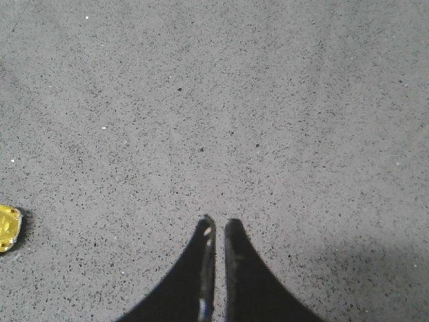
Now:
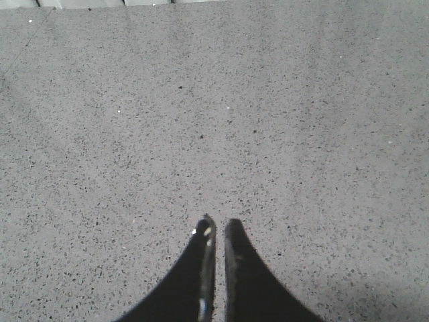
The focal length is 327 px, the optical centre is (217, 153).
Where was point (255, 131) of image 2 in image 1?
[257, 145]
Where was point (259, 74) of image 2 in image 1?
[264, 77]
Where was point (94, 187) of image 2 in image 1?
[91, 204]
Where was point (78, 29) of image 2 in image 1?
[68, 12]
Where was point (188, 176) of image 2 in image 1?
[187, 195]
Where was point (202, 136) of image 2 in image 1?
[202, 149]
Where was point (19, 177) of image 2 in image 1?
[13, 189]
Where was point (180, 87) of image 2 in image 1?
[179, 89]
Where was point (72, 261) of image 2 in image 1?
[72, 286]
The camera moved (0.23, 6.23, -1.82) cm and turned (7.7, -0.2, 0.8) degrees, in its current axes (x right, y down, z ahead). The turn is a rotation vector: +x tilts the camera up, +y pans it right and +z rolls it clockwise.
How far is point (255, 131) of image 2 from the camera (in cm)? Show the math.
In image 1: (257, 145)
Lens distortion: small
Corrected for the turn = (257, 145) rotated by (-7.7, 0.2, -0.8) degrees = (259, 189)
Disparity in y = 189 - 131 = 58 px
Pixels from centre = 189 - 153 = 36 px
Depth = (focal length · move down - pixels from centre · move ahead) / disparity = (327 · 6.23 - 36 · (-1.82)) / 58 = (2037.21 - (-65.52)) / 58 = 2102.73 / 58 = 36.3 cm
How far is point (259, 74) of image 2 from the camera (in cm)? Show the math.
In image 1: (264, 77)
Lens distortion: small
Corrected for the turn = (264, 77) rotated by (-7.7, 0.2, -0.8) degrees = (263, 122)
Disparity in y = 122 - 74 = 48 px
Pixels from centre = 122 - 153 = -31 px
Depth = (focal length · move down - pixels from centre · move ahead) / disparity = (327 · 6.23 - (-31) · (-1.82)) / 48 = (2037.21 - 56.42) / 48 = 1980.79 / 48 = 41.3 cm
